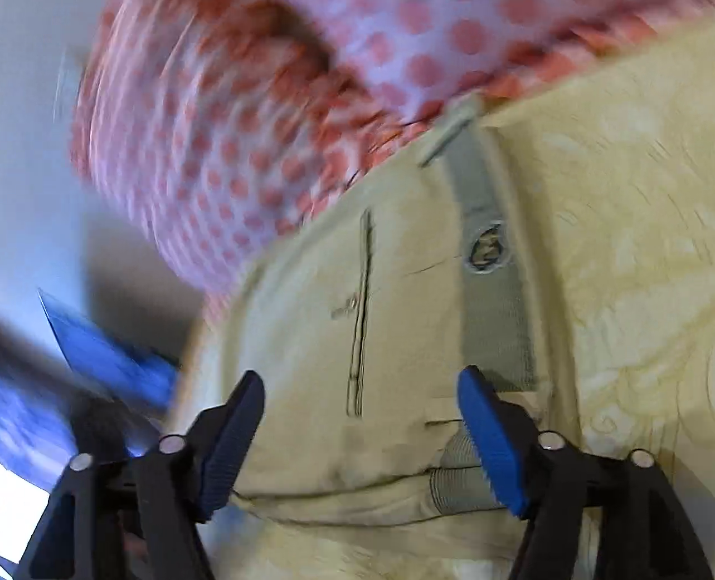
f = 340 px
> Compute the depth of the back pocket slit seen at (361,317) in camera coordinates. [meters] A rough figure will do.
0.18 meters.
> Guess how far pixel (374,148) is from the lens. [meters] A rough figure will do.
I'd estimate 0.28 meters.
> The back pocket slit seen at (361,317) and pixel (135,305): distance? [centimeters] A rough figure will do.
About 111 centimeters apart.
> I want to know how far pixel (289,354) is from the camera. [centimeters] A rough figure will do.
24 centimeters from the camera.
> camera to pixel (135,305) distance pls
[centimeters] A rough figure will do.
The camera is 99 centimeters from pixel (135,305).
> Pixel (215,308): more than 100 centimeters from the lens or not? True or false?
False
